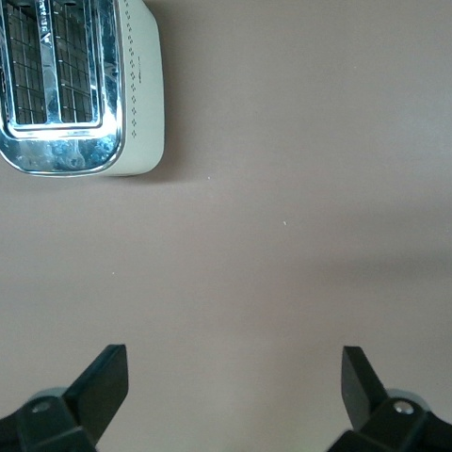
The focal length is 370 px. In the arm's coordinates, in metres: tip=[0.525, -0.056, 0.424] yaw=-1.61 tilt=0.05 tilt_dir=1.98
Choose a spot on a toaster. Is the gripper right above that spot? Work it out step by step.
Toaster: pixel (72, 66)
Going straight down, the gripper lands at: (263, 239)
Offset right in the image ≈ -0.212 m
Offset up in the image ≈ 0.226 m
Image right, in the arm's axes = (cos(yaw), sin(yaw)) = (cos(-1.61), sin(-1.61)) = (-0.039, -0.999)
Image up, in the arm's axes = (-sin(yaw), cos(yaw)) = (0.999, -0.039)
Move = offset right × image right + offset up × image up = -0.212 × (-0.039, -0.999) + 0.226 × (0.999, -0.039) = (0.234, 0.203) m
Target = tip + move = (0.525, -0.056) + (0.234, 0.203) = (0.759, 0.147) m
Distance to move = √(0.234² + 0.203²) = 0.310 m
Lined up (within 0.02 m)? 0.310 ≥ 0.02, so no
